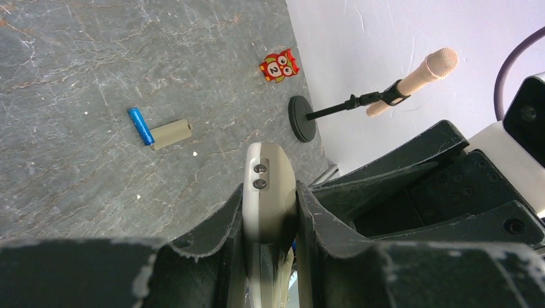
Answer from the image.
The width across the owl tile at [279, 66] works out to 72 mm.
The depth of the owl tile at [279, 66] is 539 mm.
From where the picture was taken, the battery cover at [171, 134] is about 337 mm away.
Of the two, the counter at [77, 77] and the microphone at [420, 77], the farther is the microphone.
